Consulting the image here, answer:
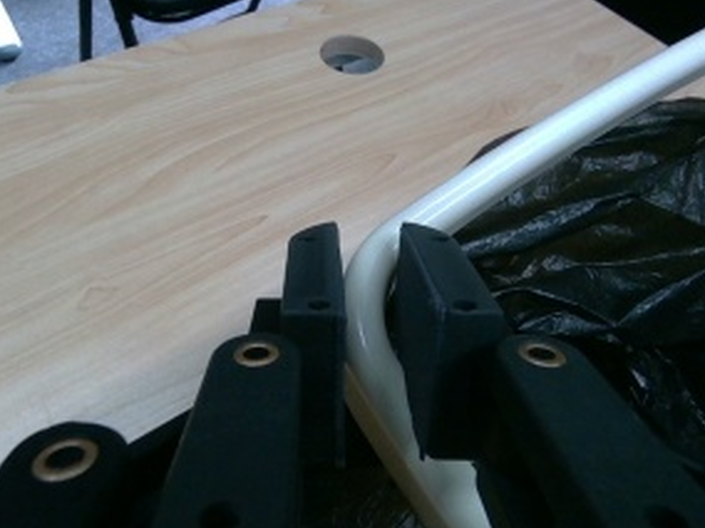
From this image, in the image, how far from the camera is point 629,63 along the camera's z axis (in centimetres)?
44.8

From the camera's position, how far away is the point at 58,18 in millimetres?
1369

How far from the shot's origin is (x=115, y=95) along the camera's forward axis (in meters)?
0.356

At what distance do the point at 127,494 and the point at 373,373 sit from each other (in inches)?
2.04

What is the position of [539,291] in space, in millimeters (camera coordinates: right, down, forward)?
(42, 6, 125)

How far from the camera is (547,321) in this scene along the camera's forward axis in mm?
119

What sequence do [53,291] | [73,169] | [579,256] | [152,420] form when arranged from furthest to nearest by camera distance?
[73,169]
[53,291]
[152,420]
[579,256]

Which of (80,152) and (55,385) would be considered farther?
(80,152)

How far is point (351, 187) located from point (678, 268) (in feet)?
0.718

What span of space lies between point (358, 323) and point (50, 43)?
1.537 meters

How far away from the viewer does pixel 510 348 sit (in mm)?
76

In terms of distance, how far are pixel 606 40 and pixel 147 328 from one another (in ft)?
1.428

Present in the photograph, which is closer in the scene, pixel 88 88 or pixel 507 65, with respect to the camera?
pixel 88 88

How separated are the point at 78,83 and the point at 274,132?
0.470 ft

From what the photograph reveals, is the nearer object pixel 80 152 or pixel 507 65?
pixel 80 152

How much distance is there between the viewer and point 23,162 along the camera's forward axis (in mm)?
313

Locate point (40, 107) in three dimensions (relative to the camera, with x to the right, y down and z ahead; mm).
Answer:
(-206, -104, 340)

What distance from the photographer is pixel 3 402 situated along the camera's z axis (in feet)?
0.767

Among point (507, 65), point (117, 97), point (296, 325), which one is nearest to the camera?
point (296, 325)

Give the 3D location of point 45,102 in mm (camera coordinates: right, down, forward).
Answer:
(-205, -108, 344)

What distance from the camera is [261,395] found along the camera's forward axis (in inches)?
2.56

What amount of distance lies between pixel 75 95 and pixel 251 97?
11.9 centimetres

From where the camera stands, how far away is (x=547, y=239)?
0.139 m
